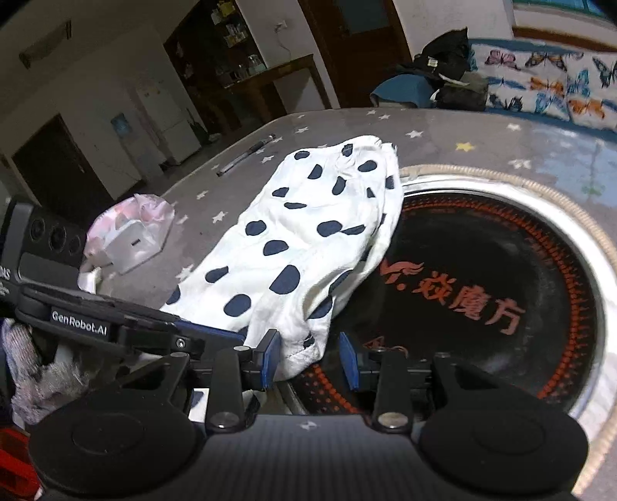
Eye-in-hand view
**How far does the camera sit from the dark pen at pixel <247, 154>? Write numbers in words.**
Fifty-two centimetres.

**Depth check: is the spot at pixel <209, 323> in front of the white box at pixel <129, 235> from the camera's point of view? (Y/N)**
Y.

**So how far is the spot at pixel <430, 326> from the dark pen at pixel <247, 154>? Write numbers in words.**
Forty-eight centimetres.

**What distance separates the spot at pixel <172, 125> from the camera? Write numbers in words.**
Three hundred seventy-three centimetres.

